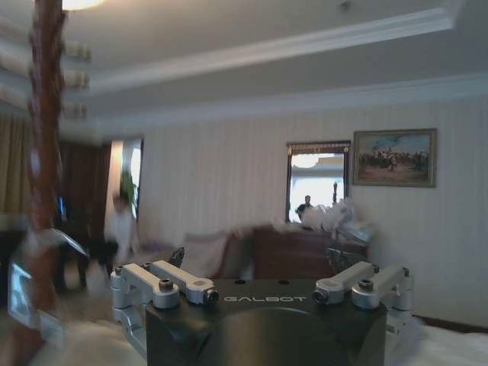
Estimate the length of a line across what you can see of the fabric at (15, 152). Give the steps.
True span ≈ 141.3 cm
Endpoints: (15, 118), (15, 213)
Apparent span = 213 - 118 = 95 px
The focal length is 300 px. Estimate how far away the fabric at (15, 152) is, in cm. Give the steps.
Distance = focal length × true span / apparent span = 300 × 141.3 / 95 = 446.2 cm
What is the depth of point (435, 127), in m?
3.033
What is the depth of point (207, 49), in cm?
293.4
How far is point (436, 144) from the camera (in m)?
3.017
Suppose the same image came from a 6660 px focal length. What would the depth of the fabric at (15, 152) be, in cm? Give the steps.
Distance = focal length × true span / apparent span = 6660 × 141.3 / 95 = 9905.9 cm
